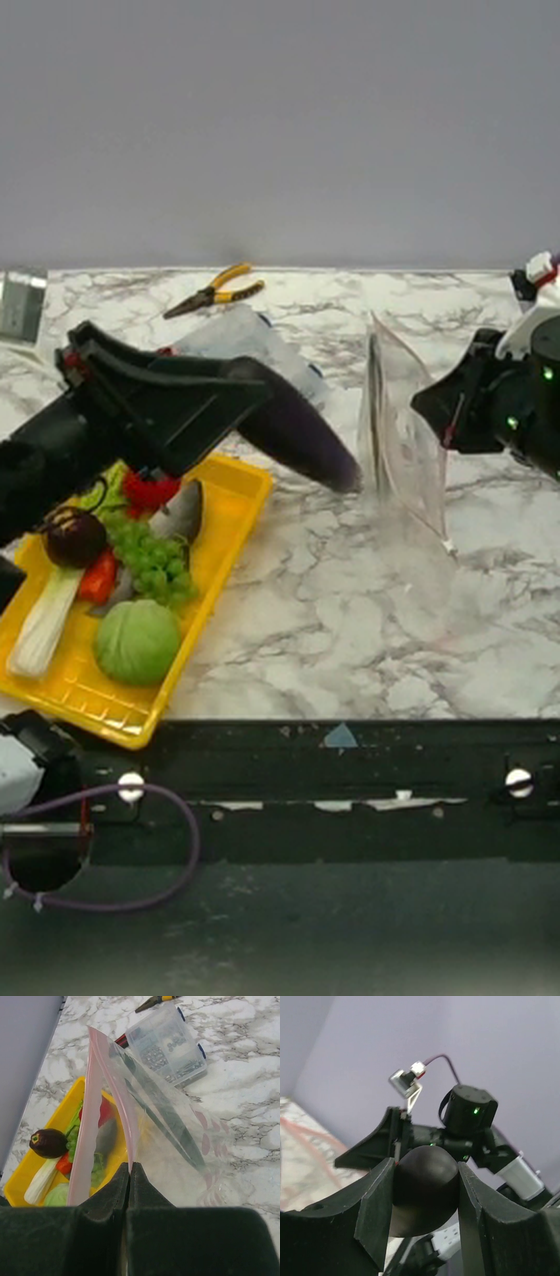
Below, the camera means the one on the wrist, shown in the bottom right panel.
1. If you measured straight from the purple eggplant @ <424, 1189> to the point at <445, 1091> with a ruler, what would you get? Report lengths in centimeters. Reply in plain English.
The distance separating the purple eggplant @ <424, 1189> and the point at <445, 1091> is roughly 70.5 centimeters.
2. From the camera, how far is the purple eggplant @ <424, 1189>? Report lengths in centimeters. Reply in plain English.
In this image, the depth of the purple eggplant @ <424, 1189> is roughly 12.3 centimeters.
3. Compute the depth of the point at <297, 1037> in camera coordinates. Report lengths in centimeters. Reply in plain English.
The point at <297, 1037> has a depth from the camera of 82.3 centimeters.
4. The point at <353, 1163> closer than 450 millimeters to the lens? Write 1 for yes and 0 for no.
1
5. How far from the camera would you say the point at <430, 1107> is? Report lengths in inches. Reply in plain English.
From the viewpoint of this photo, the point at <430, 1107> is 32.8 inches away.
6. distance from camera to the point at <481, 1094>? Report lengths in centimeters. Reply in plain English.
The depth of the point at <481, 1094> is 33.5 centimeters.
